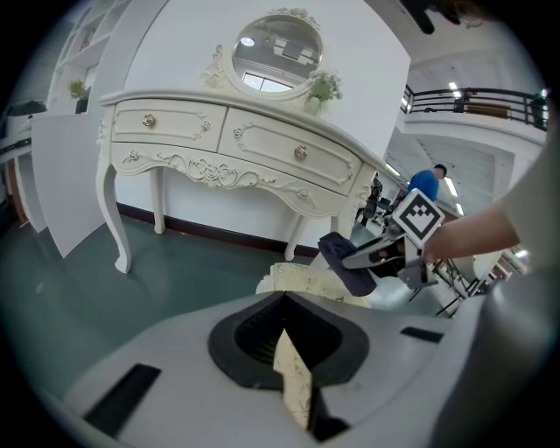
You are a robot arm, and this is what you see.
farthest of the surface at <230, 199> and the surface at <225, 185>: the surface at <230, 199>
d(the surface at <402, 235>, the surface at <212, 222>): 95.4 cm
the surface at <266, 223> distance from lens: 91.1 cm
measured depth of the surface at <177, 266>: 61.4 cm
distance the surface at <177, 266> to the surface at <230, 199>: 50.9 cm
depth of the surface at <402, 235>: 16.0 cm
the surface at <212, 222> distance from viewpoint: 84.7 cm
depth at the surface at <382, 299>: 91.6 cm
